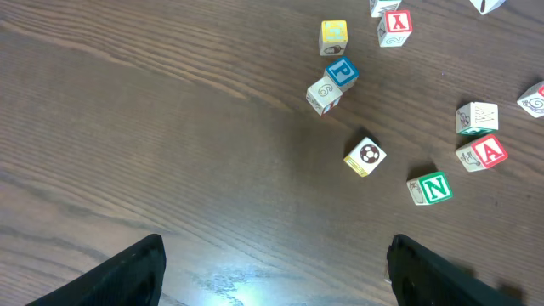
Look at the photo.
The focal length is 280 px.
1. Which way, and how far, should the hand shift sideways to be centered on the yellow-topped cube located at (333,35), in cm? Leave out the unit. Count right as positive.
7.3
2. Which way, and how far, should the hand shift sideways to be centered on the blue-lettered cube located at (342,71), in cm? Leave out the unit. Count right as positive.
8.2
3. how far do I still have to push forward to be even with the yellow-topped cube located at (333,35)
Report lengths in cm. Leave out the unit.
29.4
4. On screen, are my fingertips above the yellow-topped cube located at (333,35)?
no
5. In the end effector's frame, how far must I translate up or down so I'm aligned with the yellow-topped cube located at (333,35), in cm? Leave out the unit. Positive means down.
-5.4
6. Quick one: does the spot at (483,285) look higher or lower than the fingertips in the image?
lower
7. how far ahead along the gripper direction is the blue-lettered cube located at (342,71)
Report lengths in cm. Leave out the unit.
26.3
